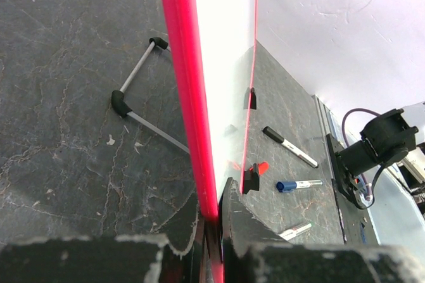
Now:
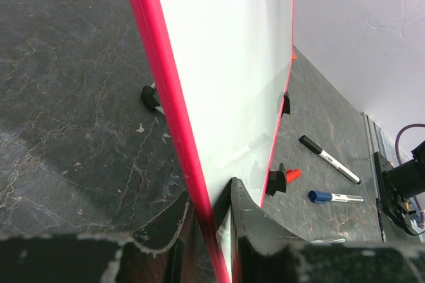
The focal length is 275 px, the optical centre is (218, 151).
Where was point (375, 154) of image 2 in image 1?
[328, 136]
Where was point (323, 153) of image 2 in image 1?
[285, 142]
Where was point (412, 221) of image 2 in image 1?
[361, 196]
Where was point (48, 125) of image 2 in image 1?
[8, 150]
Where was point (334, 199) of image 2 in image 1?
[298, 186]
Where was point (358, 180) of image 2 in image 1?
[316, 164]
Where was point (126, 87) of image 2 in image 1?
[89, 95]
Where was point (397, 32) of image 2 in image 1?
[343, 19]
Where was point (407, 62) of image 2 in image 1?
[352, 48]
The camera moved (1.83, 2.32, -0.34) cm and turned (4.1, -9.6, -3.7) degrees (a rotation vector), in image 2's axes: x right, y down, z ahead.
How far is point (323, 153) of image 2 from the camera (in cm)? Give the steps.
Same point in image 1: (285, 142)
Lens distortion: small
With the camera's turn undone = (285, 142) rotated by (-4.1, 9.6, 3.7) degrees = (336, 168)
Disparity in y = 168 − 153 = 15 px
Pixels from centre = 168 − 151 = 17 px
Depth = (focal length × move down − pixels from centre × move ahead) ÷ disparity = (275 × 2.32 − 17 × (-0.34)) ÷ 15 = (638 − (-5.78)) ÷ 15 = 643.78 ÷ 15 = 42.9 cm
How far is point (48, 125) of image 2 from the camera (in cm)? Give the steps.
Same point in image 1: (8, 150)
Lens distortion: small
With the camera's turn undone = (8, 150) rotated by (-4.1, 9.6, 3.7) degrees = (73, 158)
Disparity in y = 158 − 125 = 33 px
Pixels from centre = 158 − 151 = 7 px
Depth = (focal length × move down − pixels from centre × move ahead) ÷ disparity = (275 × 2.32 − 7 × (-0.34)) ÷ 33 = (638 − (-2.38)) ÷ 33 = 640.38 ÷ 33 = 19.4 cm
